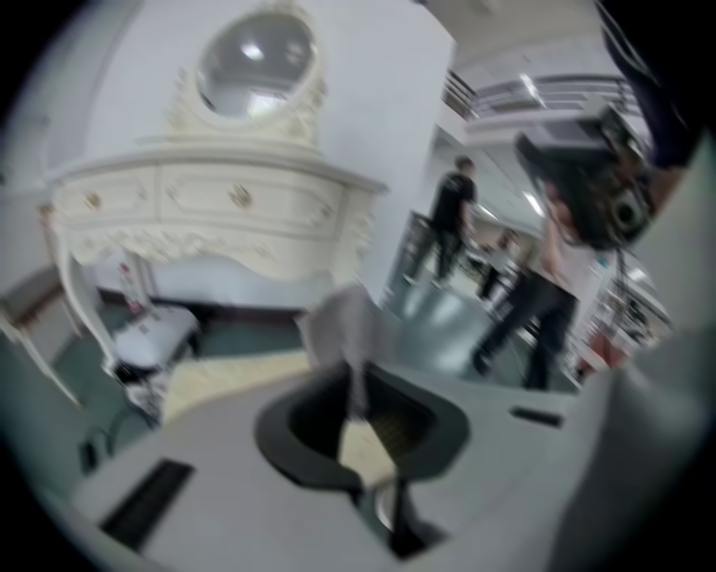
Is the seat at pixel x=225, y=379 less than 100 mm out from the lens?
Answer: no
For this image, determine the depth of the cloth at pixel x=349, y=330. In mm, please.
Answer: approximately 112 mm
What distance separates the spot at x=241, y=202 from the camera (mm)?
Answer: approximately 252 mm
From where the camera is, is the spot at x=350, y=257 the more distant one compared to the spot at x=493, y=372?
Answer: no
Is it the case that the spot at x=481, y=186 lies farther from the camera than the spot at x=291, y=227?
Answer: yes
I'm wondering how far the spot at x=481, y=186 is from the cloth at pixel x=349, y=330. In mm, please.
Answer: approximately 5591 mm
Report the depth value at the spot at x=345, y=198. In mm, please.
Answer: approximately 332 mm
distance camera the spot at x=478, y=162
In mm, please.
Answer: approximately 2636 mm
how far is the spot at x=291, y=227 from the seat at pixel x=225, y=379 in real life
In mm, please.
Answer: approximately 286 mm
